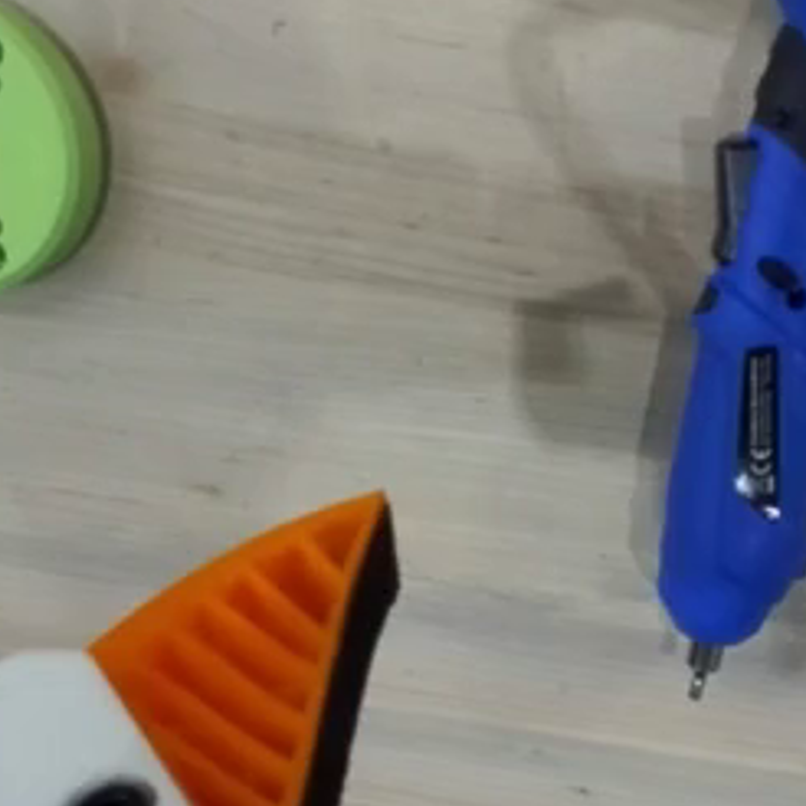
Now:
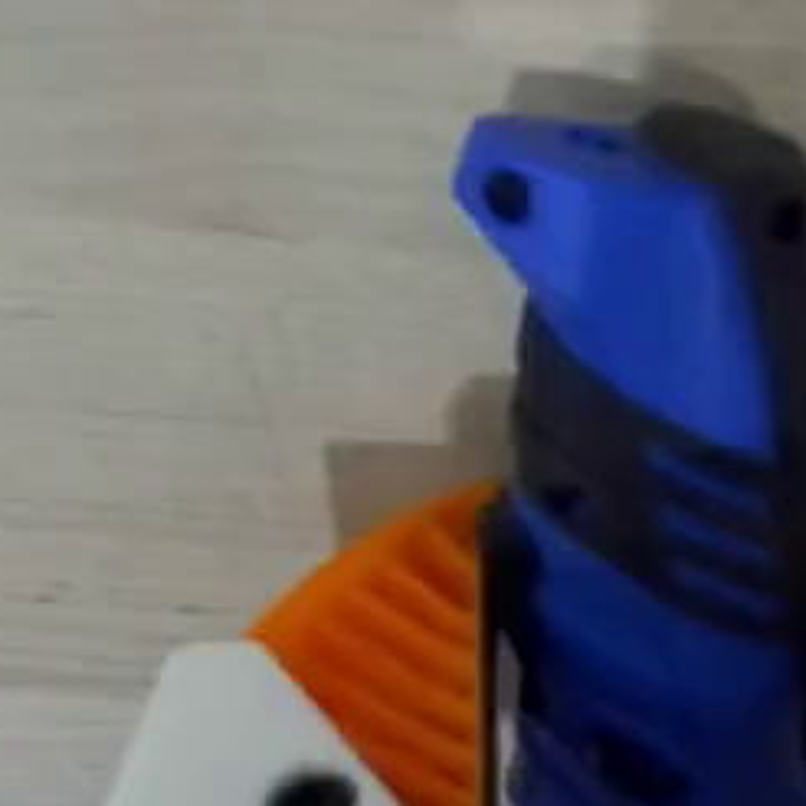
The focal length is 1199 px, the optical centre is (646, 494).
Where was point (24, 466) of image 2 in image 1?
[426, 137]
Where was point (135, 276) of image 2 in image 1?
[515, 29]
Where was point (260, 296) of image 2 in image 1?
[576, 45]
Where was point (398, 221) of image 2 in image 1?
[654, 9]
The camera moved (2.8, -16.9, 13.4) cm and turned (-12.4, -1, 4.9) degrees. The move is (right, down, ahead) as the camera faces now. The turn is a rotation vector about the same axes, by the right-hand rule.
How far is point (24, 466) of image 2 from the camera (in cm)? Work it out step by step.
Match in image 1: (426, 137)
Lens distortion: small
Corrected for the turn = (426, 137) rotated by (12.4, 1, -4.9) degrees = (384, -146)
Shift in y = -146 - 466 = -612 px
Pixels from centre = -146 - 494 = -640 px
Depth = (focal length * move down - pixels from centre * move ahead) / shift = (1199 * (-16.9) - (-640) * 13.4) / (-612) = (-20263.1 - (-8576)) / (-612) = -11687.1 / (-612) = 19.1 cm
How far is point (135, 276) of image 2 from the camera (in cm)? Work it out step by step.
Match in image 1: (515, 29)
Lens distortion: small
Corrected for the turn = (515, 29) rotated by (12.4, 1, -4.9) degrees = (466, -286)
Shift in y = -286 - 276 = -562 px
Pixels from centre = -286 - 494 = -780 px
Depth = (focal length * move down - pixels from centre * move ahead) / shift = (1199 * (-16.9) - (-780) * 13.4) / (-562) = (-20263.1 - (-10452)) / (-562) = -9811.1 / (-562) = 17.5 cm
